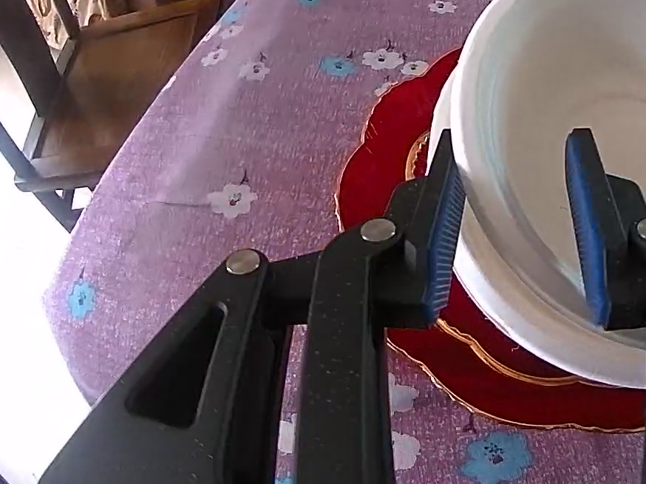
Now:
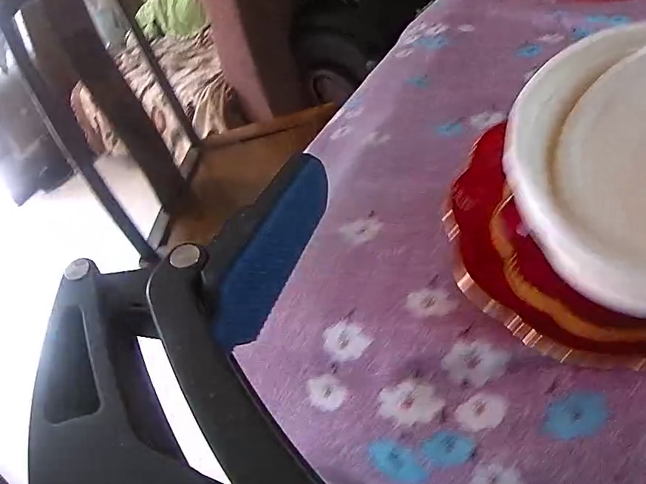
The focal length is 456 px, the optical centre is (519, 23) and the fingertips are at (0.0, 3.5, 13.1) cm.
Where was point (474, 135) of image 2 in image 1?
[368, 78]
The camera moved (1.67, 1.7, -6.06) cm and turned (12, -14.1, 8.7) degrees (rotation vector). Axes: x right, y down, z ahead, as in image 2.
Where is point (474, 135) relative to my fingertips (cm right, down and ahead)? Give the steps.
Same point in image 1: (368, 78)
Lens distortion: small
With the camera's turn undone = (368, 78) rotated by (-12, 14.1, -8.7) degrees = (498, 188)
Disparity in y = 188 - 135 = 53 px
Pixels from centre = 188 - 23 = 165 px
Depth = (focal length * move down - pixels from centre * move ahead) / disparity = (456 * 1.7 - 165 * (-6.06)) / 53 = (775.2 - (-999.9)) / 53 = 1775.1 / 53 = 33.5 cm
Right of the camera ≈ -3.4 cm
Down from the camera ≈ 8.5 cm
Offset = (right, down, depth) - fingertips = (-3.4, 8.5, 33.5) - (0.0, 3.5, 13.1) = (-3.4, 5.0, 20.4) cm
Between the fingers? no
